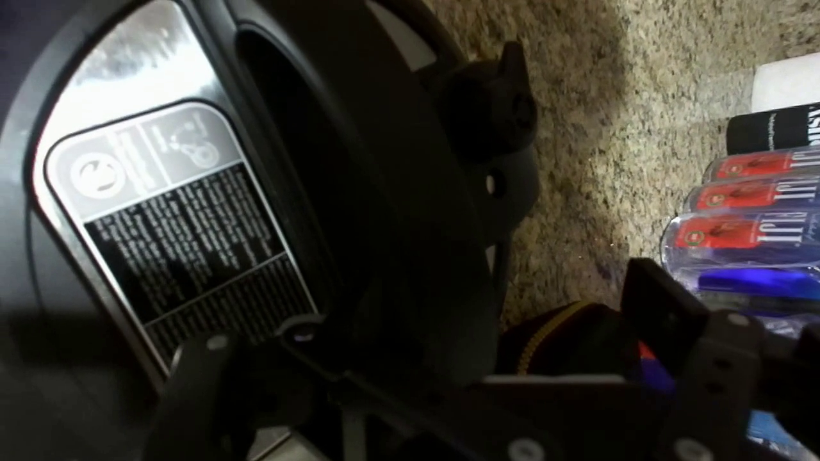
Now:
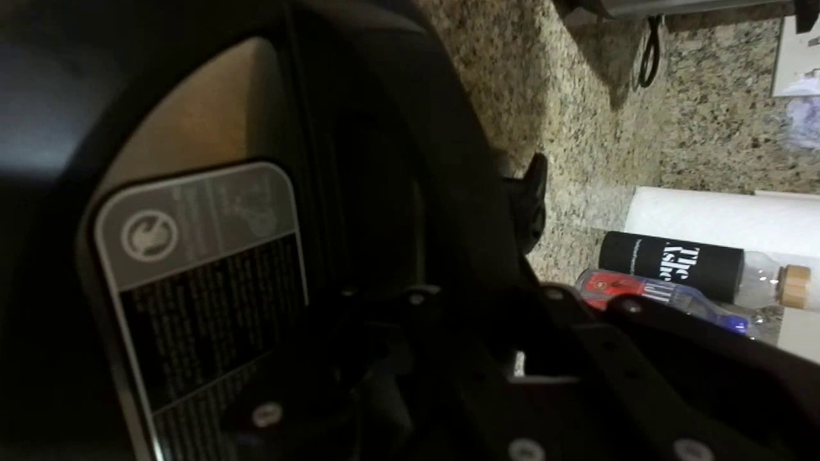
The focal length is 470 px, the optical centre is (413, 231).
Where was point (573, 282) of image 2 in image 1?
[700, 174]
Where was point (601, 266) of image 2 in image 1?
[730, 153]
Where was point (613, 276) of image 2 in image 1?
[748, 157]
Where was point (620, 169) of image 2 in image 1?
[730, 45]
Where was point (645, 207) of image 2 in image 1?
[772, 84]
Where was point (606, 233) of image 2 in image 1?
[729, 119]
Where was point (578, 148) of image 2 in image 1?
[671, 21]
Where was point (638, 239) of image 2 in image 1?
[771, 115]
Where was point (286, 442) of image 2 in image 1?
on the gripper
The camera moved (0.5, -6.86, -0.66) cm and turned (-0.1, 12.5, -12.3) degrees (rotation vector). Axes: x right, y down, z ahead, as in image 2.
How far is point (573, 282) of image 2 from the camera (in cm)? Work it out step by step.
Match in image 1: (700, 174)
Lens distortion: small
With the camera's turn undone = (700, 174) rotated by (0.1, -12.5, 12.3) degrees = (580, 225)
Shift in y = 225 - 282 = -57 px
Pixels from centre = 225 - 231 = -6 px
Depth = (focal length * move down - pixels from centre * move ahead) / shift = (470 * (-6.86) - (-6) * (-0.66)) / (-57) = (-3224.2 - 3.96) / (-57) = -3228.16 / (-57) = 56.6 cm
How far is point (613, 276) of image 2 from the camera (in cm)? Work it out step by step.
Match in image 1: (748, 157)
Lens distortion: small
With the camera's turn undone = (748, 157) rotated by (0.1, -12.5, 12.3) degrees = (620, 219)
Shift in y = 219 - 276 = -57 px
Pixels from centre = 219 - 231 = -12 px
Depth = (focal length * move down - pixels from centre * move ahead) / shift = (470 * (-6.86) - (-12) * (-0.66)) / (-57) = (-3224.2 - 7.92) / (-57) = -3232.12 / (-57) = 56.7 cm
